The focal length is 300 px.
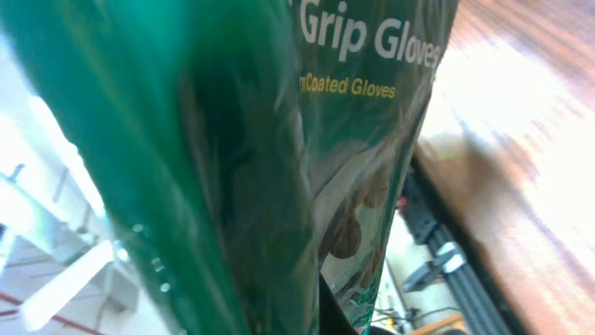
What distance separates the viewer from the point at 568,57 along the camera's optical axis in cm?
21.8

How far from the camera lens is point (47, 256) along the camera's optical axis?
2.06 metres

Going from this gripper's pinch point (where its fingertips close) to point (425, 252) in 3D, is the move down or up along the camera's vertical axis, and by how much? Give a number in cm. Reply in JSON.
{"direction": "down", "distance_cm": 7.7}

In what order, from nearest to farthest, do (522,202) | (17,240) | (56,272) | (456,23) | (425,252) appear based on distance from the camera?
(522,202) < (456,23) < (425,252) < (17,240) < (56,272)

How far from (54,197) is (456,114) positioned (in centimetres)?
261.5

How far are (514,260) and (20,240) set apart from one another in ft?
8.48

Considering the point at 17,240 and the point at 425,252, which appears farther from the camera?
the point at 17,240

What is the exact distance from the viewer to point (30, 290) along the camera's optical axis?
195.5 centimetres

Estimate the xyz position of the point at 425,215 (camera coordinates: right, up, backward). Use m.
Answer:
(0.167, -0.063, -0.385)

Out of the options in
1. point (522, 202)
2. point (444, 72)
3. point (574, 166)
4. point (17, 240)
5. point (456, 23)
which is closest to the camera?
point (574, 166)

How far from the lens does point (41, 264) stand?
2.02m

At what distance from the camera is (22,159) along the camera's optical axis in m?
1.94

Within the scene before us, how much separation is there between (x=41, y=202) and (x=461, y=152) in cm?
257.7

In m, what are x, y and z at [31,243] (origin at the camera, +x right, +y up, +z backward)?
(-1.741, -0.507, -1.972)

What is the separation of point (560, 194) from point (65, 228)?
274.2 centimetres

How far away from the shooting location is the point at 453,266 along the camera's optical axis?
13.51 inches

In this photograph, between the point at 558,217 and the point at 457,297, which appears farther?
the point at 457,297

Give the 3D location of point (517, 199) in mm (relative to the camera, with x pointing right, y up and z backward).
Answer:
(205, -31, -275)

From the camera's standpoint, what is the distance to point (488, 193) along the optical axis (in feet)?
1.01

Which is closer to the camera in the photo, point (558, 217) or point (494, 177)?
point (558, 217)

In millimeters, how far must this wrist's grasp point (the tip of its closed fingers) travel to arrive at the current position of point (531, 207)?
268

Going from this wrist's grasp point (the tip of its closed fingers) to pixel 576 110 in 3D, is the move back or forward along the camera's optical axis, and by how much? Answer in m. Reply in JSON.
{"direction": "forward", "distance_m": 0.122}

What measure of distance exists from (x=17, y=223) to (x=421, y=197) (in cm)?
246.3

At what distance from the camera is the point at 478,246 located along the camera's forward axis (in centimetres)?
33.2

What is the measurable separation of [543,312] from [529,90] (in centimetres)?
19.4

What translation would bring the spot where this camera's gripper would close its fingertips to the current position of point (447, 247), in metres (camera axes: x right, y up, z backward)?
(0.178, -0.060, -0.254)

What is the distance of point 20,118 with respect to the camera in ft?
6.31
